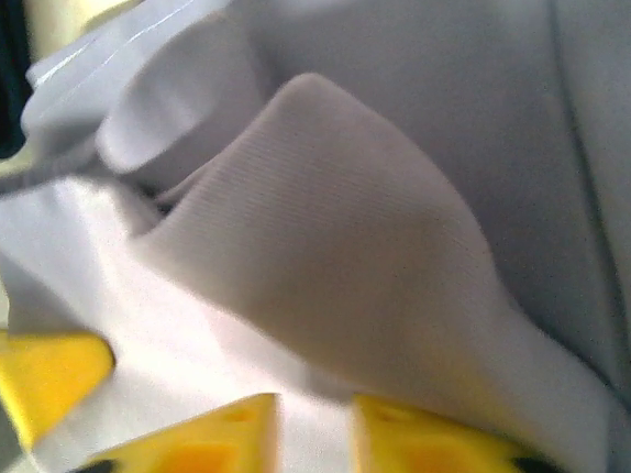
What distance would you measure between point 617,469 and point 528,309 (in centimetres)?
2.7

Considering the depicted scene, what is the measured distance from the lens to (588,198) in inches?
2.51

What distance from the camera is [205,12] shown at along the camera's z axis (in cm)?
12.1

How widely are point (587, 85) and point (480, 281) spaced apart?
0.032m

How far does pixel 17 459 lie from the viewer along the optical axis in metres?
0.139

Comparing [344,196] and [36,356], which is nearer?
[344,196]

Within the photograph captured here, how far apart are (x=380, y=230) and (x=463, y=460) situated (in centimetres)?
3.8

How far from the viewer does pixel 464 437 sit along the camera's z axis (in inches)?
2.73

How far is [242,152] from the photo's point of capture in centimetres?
7.3

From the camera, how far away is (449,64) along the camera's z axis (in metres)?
0.075

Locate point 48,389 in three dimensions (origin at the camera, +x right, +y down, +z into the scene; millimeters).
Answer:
(-92, 53, 146)

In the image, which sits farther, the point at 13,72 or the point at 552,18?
the point at 13,72

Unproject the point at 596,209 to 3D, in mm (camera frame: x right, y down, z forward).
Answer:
(41, -4, 63)

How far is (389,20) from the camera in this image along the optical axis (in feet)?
0.268

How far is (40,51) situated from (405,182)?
0.772 ft

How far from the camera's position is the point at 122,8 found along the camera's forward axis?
6.05 inches

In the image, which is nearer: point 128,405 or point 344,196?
point 344,196
